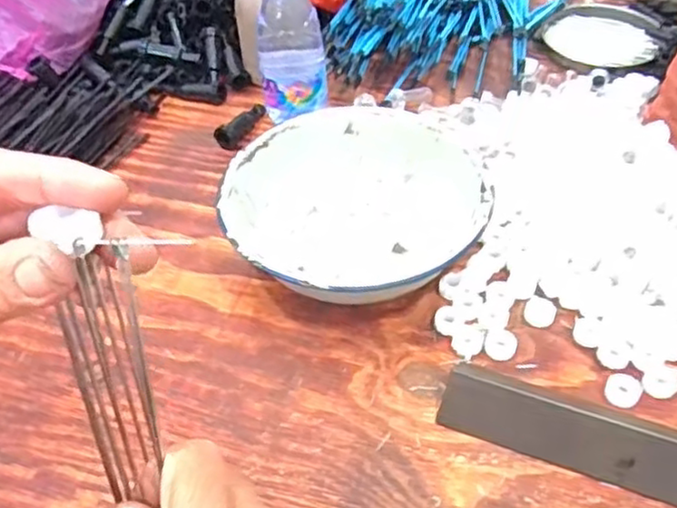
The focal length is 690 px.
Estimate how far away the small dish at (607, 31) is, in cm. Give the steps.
Edges: (536, 34), (660, 41)
Physical span ≈ 13.9 cm
Span in pixels = √((660 − 536)² + (41 − 34)²) = 124 px
Depth = focal length × physical span ÷ span in pixels = 690 × 13.9 ÷ 124 = 77.3 cm
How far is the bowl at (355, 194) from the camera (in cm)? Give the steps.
Edges: (217, 204), (493, 204)
Physical span ≈ 23.2 cm
Span in pixels = 493 − 217 = 276 px
Depth = focal length × physical span ÷ span in pixels = 690 × 23.2 ÷ 276 = 58.0 cm
